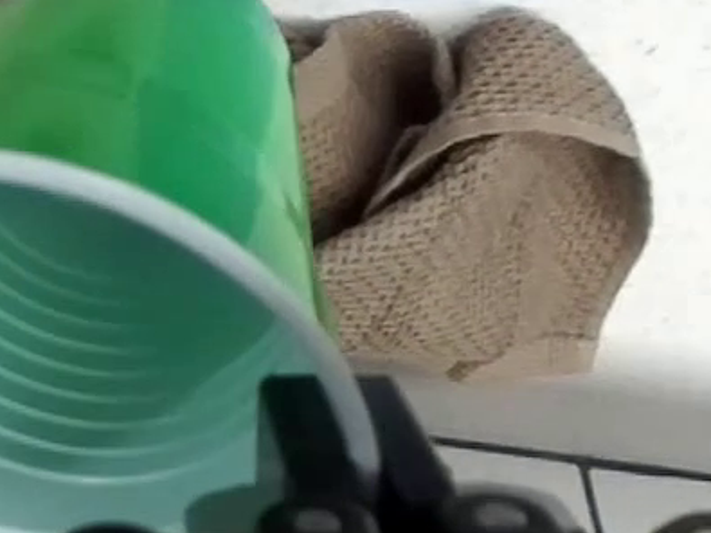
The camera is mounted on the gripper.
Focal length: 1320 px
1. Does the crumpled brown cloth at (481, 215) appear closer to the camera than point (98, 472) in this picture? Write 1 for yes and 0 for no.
0
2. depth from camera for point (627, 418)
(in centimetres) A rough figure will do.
About 64 centimetres from the camera.
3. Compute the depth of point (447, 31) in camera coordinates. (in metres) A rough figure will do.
Depth: 0.46 metres.
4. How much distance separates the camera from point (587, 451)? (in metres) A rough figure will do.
It's 0.66 metres away.
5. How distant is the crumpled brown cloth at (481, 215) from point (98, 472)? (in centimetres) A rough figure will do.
I'd say 30 centimetres.
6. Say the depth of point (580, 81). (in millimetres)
Its depth is about 460 millimetres.
